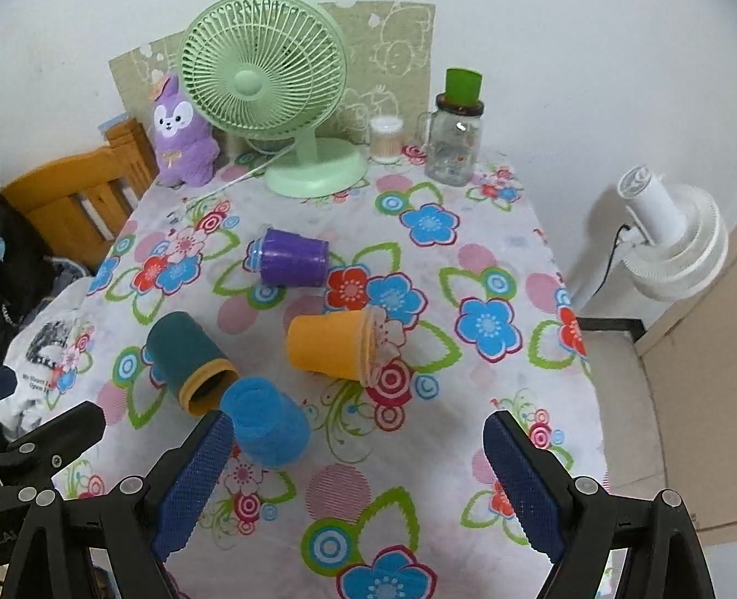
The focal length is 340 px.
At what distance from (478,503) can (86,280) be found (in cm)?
89.7

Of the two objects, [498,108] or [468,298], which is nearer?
[468,298]

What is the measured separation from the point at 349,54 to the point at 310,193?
0.26 metres

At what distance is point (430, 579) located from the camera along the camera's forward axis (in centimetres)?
21.7

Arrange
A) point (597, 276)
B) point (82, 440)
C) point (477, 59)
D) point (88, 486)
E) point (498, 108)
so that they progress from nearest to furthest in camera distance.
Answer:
1. point (82, 440)
2. point (88, 486)
3. point (477, 59)
4. point (498, 108)
5. point (597, 276)

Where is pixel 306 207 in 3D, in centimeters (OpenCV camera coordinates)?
(-9.3, -14.0, 49.4)

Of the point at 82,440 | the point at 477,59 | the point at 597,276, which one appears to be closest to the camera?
the point at 82,440

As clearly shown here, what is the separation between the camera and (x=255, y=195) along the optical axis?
51.8 centimetres

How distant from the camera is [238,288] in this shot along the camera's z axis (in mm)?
405

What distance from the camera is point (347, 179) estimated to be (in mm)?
518

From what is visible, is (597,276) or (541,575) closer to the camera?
(541,575)

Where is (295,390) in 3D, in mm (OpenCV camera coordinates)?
(-73, 92, 328)

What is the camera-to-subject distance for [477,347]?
352mm

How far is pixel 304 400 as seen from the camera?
1.055 feet

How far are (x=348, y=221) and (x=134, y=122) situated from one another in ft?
1.64

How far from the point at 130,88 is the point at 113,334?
0.49 metres

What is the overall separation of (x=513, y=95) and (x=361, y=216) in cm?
38.5

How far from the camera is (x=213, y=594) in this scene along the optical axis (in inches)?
7.84

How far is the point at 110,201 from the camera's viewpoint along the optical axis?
625 mm

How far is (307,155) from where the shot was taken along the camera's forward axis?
1.690 ft

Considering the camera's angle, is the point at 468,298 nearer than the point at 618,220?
Yes

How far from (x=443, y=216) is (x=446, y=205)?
2.8 centimetres

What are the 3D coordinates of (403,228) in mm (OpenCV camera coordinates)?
(49, -97, 460)
